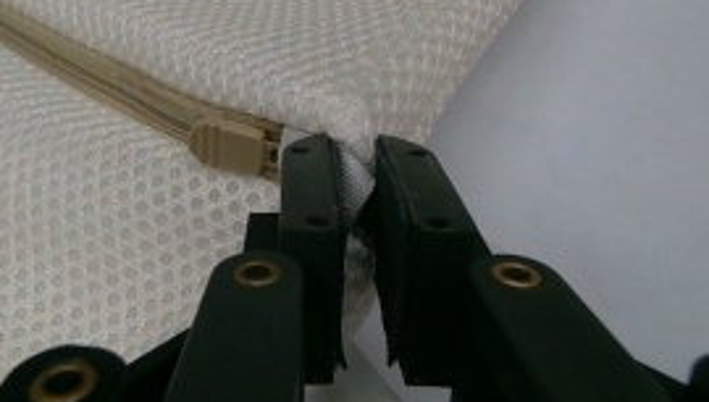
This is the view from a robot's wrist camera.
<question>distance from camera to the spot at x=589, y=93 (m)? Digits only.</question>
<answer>0.162</answer>
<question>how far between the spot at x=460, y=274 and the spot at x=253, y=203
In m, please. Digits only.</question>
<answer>0.051</answer>
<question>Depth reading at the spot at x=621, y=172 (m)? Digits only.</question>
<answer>0.150</answer>
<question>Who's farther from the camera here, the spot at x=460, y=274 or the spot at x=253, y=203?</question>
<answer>spot at x=253, y=203</answer>
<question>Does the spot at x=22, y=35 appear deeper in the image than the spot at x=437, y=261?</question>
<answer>yep</answer>
